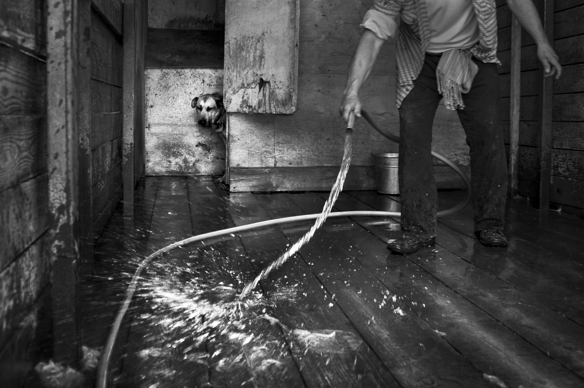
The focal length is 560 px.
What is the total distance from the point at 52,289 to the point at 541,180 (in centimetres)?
323

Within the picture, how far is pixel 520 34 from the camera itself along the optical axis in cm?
397

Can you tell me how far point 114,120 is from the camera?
332 cm

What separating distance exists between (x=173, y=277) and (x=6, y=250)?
102 centimetres

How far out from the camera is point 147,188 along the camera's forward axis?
4336 millimetres

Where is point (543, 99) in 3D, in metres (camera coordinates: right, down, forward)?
(1.62, -0.61, 3.61)

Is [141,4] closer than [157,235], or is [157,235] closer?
[157,235]

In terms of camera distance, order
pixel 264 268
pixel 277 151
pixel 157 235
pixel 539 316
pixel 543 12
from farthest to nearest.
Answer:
pixel 277 151 → pixel 543 12 → pixel 157 235 → pixel 264 268 → pixel 539 316

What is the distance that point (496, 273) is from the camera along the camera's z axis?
2242 millimetres

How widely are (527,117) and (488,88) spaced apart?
1.64m

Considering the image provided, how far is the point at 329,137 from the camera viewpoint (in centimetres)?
445

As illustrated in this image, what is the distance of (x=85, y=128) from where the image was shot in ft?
6.75

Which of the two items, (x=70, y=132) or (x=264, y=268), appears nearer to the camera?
(x=70, y=132)

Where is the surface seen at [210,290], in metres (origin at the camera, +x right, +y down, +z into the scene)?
(-0.29, 0.34, 2.01)

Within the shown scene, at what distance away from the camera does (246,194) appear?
4.24 meters

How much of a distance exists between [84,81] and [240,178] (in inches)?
92.8

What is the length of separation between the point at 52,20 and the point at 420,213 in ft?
6.01

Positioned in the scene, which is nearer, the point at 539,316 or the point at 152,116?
the point at 539,316

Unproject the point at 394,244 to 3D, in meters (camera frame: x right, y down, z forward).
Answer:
(0.47, 0.23, 2.56)

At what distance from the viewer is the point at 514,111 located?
405cm

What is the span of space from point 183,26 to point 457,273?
4.28 metres

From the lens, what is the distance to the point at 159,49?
203 inches

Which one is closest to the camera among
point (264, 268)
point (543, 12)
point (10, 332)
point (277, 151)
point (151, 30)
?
point (10, 332)
